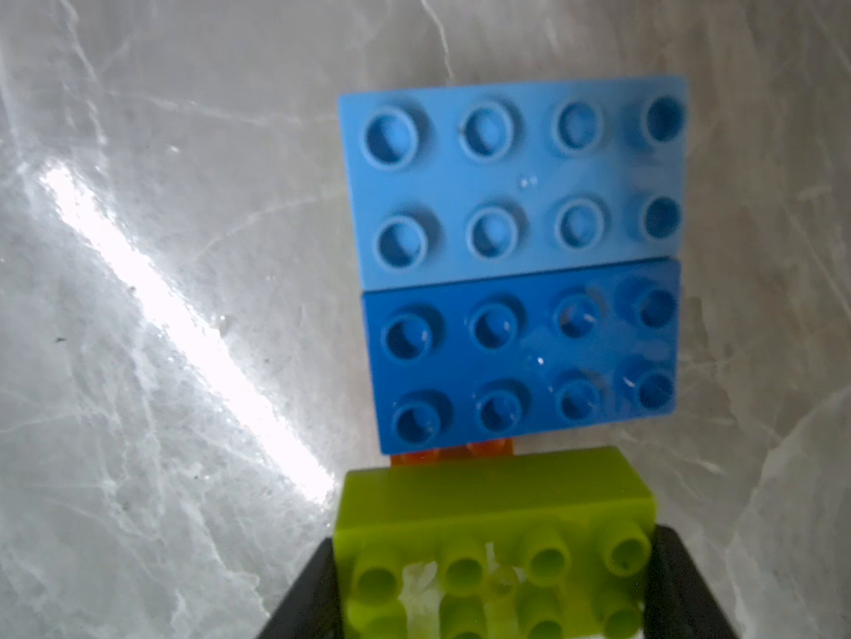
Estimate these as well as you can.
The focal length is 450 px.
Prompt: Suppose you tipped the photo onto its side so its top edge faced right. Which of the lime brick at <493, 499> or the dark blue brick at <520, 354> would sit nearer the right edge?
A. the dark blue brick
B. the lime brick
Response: A

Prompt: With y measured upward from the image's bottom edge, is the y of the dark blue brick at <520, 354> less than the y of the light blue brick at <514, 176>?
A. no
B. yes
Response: B

